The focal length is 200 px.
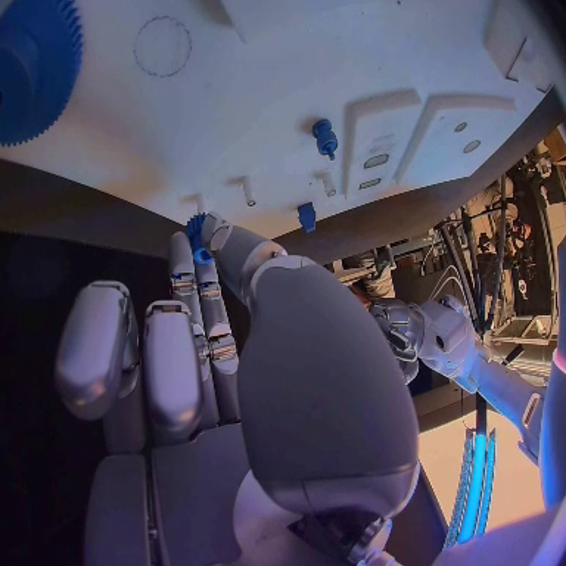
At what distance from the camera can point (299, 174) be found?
6.54 inches

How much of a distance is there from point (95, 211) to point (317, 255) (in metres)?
0.452

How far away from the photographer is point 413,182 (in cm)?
21.4

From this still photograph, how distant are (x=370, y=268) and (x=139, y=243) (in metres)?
1.680

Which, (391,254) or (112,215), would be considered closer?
(112,215)

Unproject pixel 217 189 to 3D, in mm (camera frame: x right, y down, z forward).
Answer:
(-51, -61, 147)

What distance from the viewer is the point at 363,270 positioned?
5.185 ft

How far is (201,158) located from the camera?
11.2 cm

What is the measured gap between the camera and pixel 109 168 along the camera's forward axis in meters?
0.082

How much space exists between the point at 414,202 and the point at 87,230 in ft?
1.453

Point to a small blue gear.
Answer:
(198, 229)

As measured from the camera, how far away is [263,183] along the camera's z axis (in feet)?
0.532

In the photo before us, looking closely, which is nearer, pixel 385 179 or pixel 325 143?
pixel 325 143

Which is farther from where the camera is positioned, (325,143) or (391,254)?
(391,254)

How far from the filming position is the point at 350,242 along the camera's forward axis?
452 millimetres

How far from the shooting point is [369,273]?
5.285ft

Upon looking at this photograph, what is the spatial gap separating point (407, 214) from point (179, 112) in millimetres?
408

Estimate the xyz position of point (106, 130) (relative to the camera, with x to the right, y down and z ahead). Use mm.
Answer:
(-83, -65, 63)
